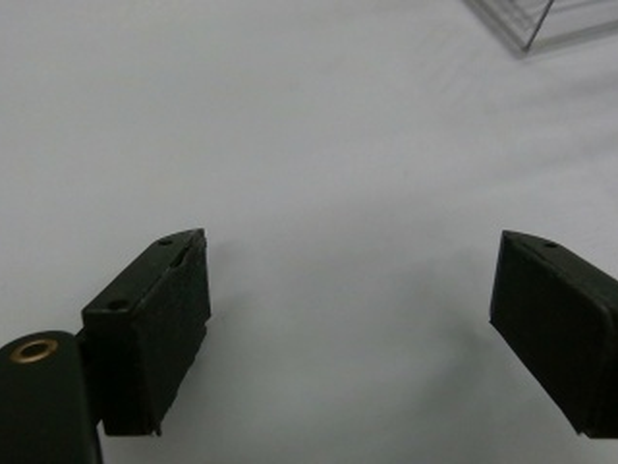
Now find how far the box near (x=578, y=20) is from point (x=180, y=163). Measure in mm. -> 176 millimeters
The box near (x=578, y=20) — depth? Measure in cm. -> 17.7 centimeters
